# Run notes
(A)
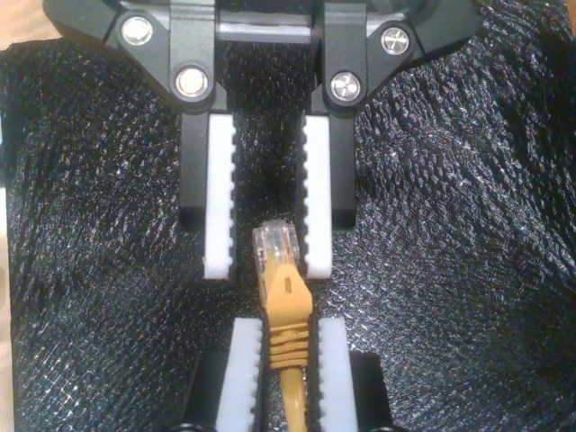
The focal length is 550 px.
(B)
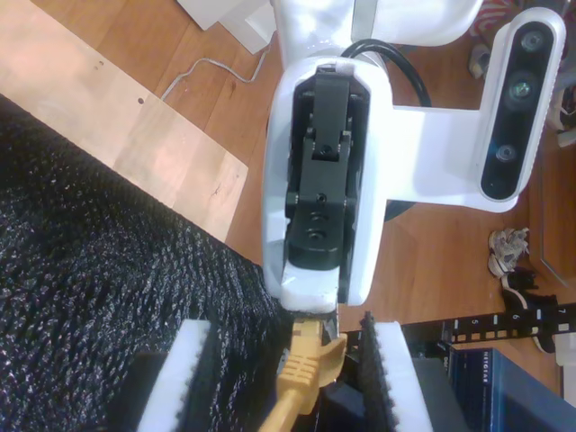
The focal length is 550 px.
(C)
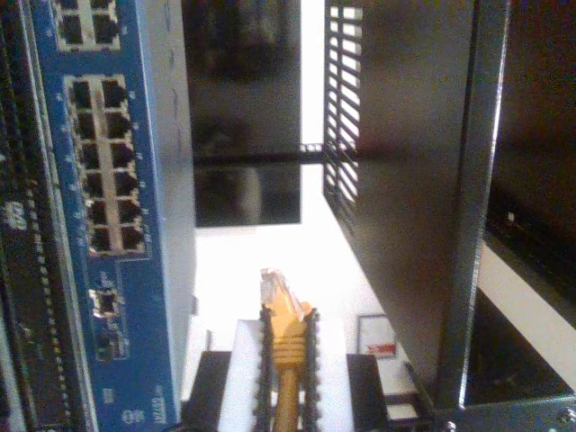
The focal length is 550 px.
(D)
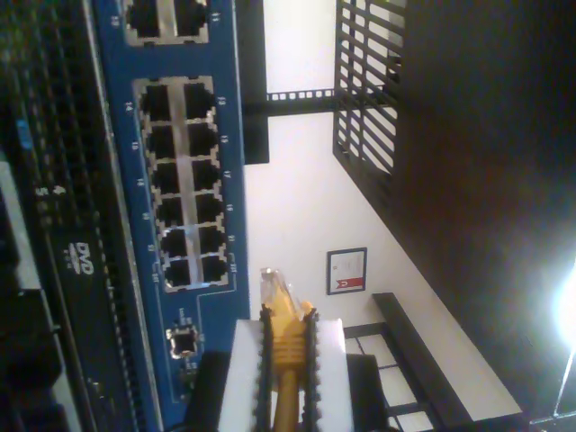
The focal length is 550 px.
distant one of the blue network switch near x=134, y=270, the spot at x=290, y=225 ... The spot at x=290, y=225
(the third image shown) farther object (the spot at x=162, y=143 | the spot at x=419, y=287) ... The spot at x=419, y=287
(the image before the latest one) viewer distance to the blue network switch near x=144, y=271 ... 279 millimetres
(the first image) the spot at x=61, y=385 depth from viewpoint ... 479 millimetres
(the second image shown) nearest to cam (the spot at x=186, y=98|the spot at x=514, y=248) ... The spot at x=186, y=98
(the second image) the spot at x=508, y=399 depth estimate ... 588 millimetres
